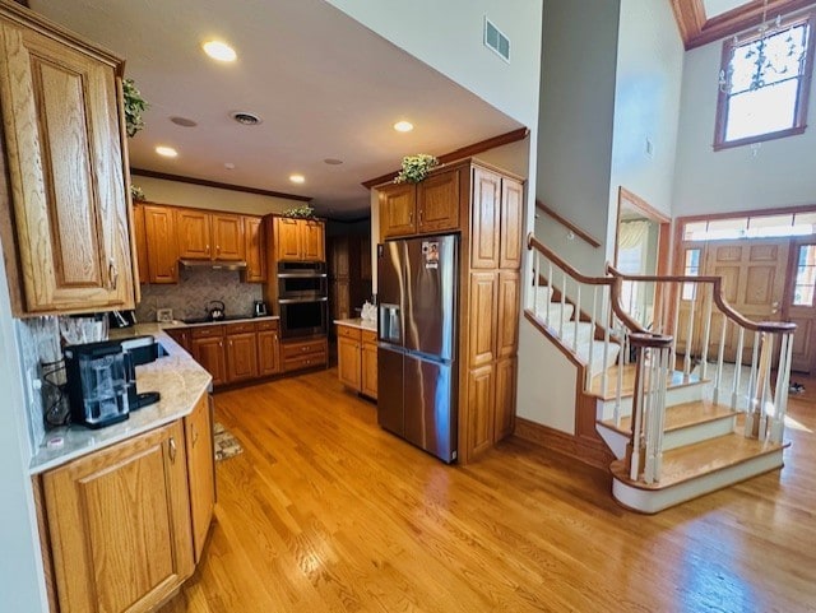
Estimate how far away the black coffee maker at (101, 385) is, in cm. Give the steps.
Edges: (97, 342), (97, 429)
Physical size ≈ 36.9 cm
Size in pixels = 429 − 342 = 87 px
Focal length ≈ 330 px
Distance from the camera = focal length × physical size / size in pixels = 330 × 36.9 / 87 = 140.0 cm
